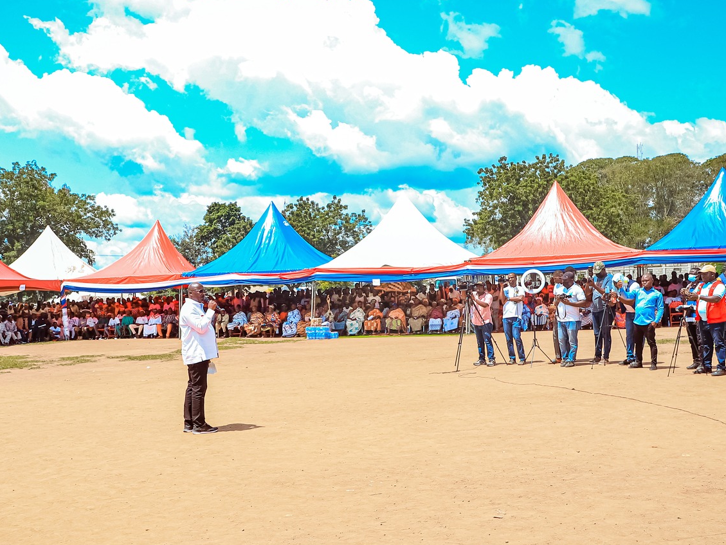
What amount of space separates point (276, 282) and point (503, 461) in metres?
20.6

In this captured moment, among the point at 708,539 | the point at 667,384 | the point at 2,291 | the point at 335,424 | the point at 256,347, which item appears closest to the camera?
the point at 708,539

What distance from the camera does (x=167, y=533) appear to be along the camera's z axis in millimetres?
5692

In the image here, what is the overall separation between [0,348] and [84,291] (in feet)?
14.4

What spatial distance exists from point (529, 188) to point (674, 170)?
27.9 metres

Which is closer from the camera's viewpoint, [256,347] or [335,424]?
[335,424]

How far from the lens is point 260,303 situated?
101 feet

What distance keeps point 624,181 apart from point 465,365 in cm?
6463

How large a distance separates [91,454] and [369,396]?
5147mm

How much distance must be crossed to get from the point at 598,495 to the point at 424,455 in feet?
6.90

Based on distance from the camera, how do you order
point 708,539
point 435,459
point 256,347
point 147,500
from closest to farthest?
point 708,539, point 147,500, point 435,459, point 256,347

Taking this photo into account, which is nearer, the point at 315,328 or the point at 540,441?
the point at 540,441

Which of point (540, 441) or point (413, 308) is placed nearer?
point (540, 441)

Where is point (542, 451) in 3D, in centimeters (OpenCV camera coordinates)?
(188, 189, 815)

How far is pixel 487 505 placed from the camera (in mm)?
6264

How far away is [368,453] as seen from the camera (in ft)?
27.2

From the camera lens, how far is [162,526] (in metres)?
5.87

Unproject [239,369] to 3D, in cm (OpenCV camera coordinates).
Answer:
(-290, 227, 1765)

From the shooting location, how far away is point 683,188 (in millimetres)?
73004

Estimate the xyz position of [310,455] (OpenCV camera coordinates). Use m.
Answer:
(-0.58, 2.00, 8.27)

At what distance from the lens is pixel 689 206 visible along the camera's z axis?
236ft

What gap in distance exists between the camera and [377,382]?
14.3 meters

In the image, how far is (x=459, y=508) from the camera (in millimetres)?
6190
